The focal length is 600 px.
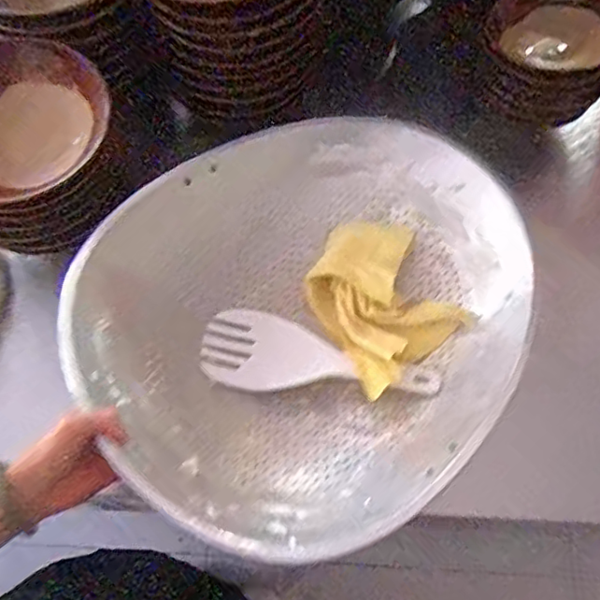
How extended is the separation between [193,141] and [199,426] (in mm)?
328

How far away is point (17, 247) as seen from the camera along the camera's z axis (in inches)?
26.18

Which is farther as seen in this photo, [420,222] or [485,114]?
[485,114]

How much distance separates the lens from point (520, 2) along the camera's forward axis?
2.340 feet

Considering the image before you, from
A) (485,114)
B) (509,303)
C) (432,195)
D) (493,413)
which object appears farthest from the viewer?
(485,114)

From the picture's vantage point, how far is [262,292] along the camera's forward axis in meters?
0.69

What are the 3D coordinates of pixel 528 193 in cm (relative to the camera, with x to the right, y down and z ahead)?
(31.1, -14.5, 82.4)

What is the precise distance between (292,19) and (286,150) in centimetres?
14.1

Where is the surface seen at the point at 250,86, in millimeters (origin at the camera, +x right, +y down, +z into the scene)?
(-58, -246, 696)

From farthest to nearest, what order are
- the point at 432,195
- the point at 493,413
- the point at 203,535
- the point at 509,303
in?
the point at 432,195
the point at 509,303
the point at 493,413
the point at 203,535

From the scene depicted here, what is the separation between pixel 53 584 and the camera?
1.646 ft

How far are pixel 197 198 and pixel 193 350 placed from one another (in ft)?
0.54

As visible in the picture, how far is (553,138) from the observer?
79.6 cm

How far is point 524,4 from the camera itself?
0.71 meters

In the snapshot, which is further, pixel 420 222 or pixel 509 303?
pixel 420 222

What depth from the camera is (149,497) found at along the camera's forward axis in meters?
0.52

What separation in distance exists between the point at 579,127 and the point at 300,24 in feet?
1.36

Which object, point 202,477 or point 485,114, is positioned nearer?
point 202,477

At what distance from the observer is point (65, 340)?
1.790 ft

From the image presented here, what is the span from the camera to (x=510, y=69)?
756 millimetres

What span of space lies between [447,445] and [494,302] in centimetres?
17.4

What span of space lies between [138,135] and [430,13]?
14.69 inches

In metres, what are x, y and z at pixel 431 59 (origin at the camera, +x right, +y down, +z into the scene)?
(0.163, -0.299, 0.751)
